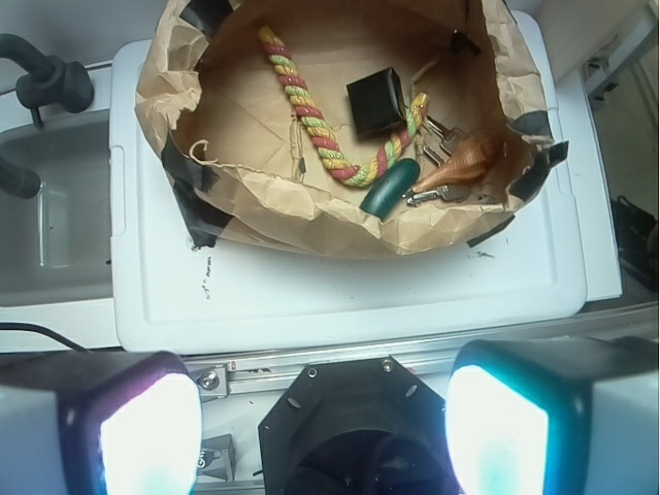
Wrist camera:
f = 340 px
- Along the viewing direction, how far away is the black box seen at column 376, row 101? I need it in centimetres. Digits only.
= 28
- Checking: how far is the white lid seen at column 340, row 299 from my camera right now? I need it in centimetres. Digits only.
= 29
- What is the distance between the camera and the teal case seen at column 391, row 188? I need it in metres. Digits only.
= 0.28
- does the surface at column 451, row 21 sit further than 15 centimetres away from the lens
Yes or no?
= Yes
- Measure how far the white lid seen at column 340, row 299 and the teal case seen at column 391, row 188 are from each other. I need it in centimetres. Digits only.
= 10
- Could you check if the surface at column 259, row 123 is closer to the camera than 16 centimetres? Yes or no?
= No
